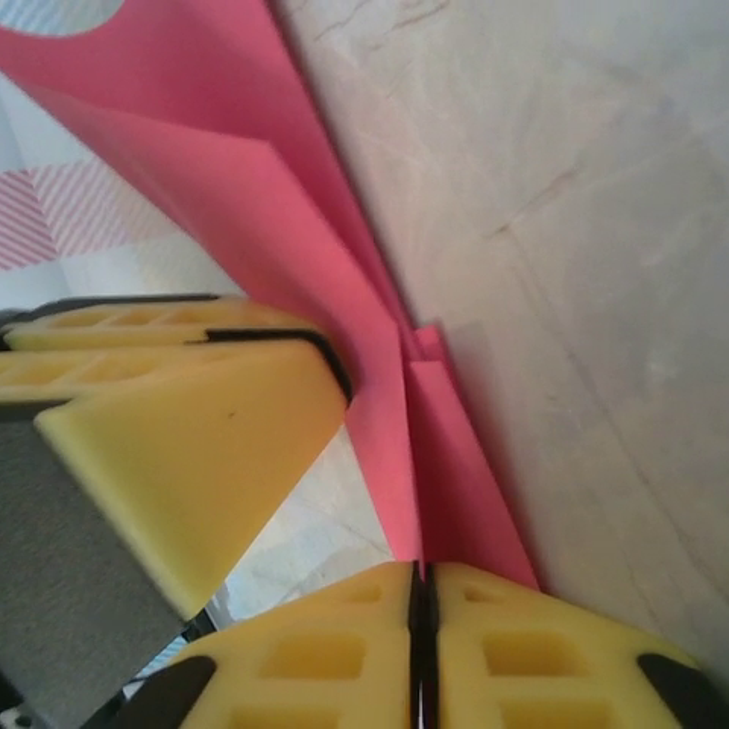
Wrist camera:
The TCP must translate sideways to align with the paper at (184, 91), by 4.3 centimeters left.
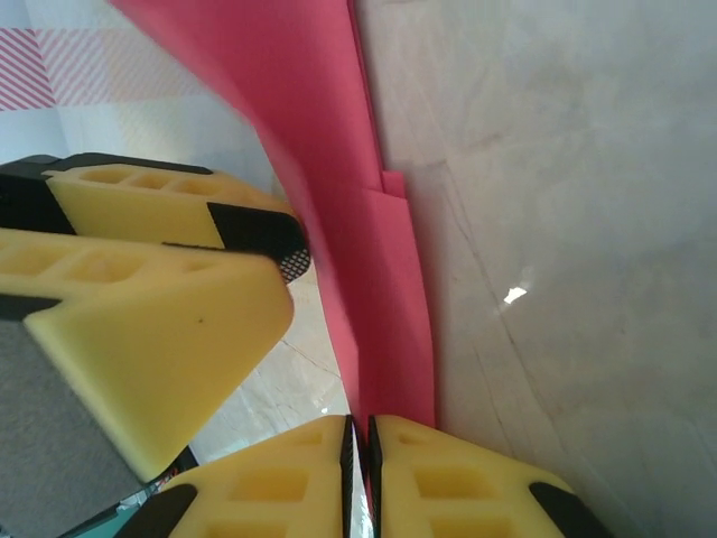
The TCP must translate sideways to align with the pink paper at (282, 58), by 1.6 centimeters left.
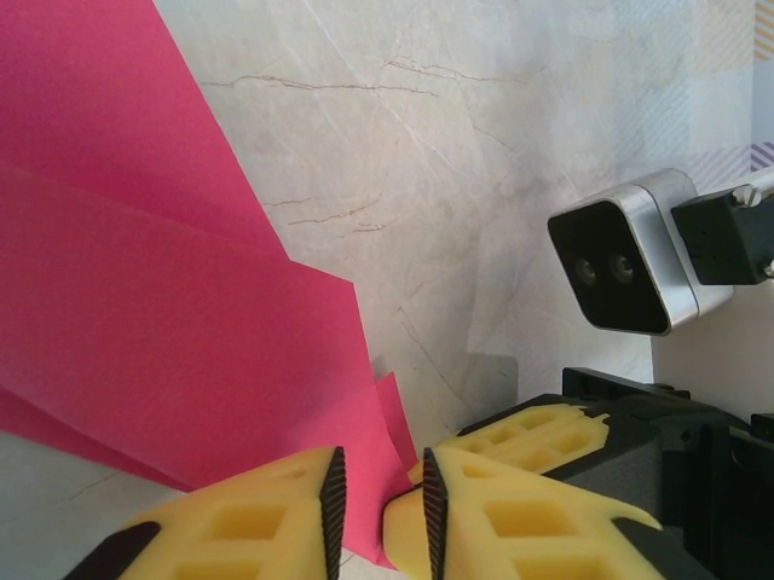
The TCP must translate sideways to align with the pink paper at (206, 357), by 3.6 centimeters left.
